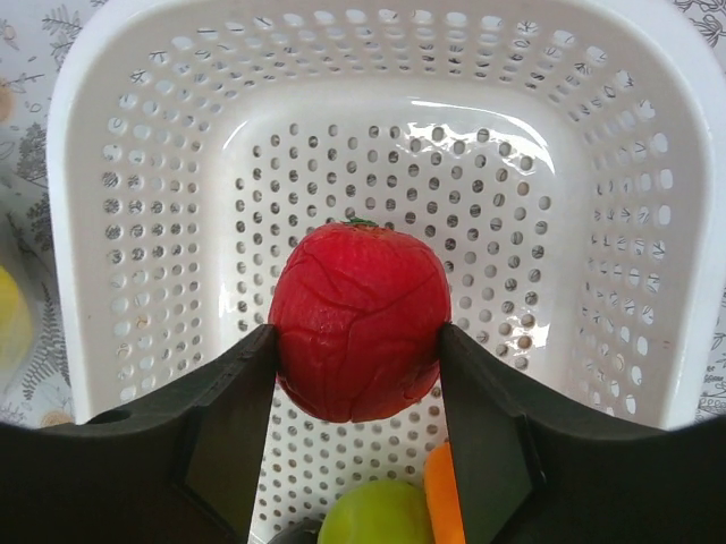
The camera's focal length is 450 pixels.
Q1. Is the red fruit seen at (x=361, y=305) too wide to grasp if the fingers open to 4 in? Return a boolean.
A1. False

Q2. Would a person carrying the basket seen at (x=540, y=138) over to the red fruit seen at (x=361, y=305) have to move it toward the right or the left side of the photo?
A2. left

Q3. When the red fruit seen at (x=361, y=305) is moved to the basket seen at (x=540, y=138), is the motion up or down in the image?
A3. up

